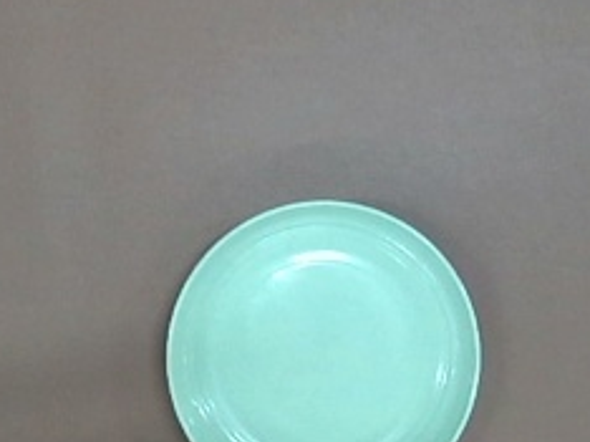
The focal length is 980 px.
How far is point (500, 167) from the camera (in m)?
0.640
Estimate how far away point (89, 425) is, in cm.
63.8
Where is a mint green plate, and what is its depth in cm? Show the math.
Pixel: (323, 329)
Endpoints: (167, 358), (480, 358)
Apparent size = 480 - 167 = 313 px
True size ≈ 20.0 cm
Distance = focal length × true size / apparent size = 980 × 20.0 / 313 = 62.6 cm
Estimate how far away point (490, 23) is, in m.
0.641
